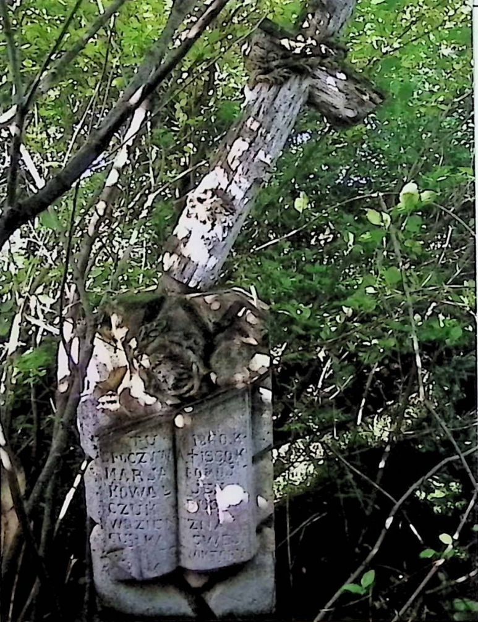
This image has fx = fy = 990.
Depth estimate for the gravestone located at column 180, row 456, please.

7.1 ft, roughly.

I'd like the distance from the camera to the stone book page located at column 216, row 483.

Looks like 7.1 ft.

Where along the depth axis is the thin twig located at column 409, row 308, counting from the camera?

Depth: 7.2 ft.

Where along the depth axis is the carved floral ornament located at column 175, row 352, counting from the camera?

It's roughly 7.1 ft from the lens.

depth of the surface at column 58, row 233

Looks like 7.3 ft.

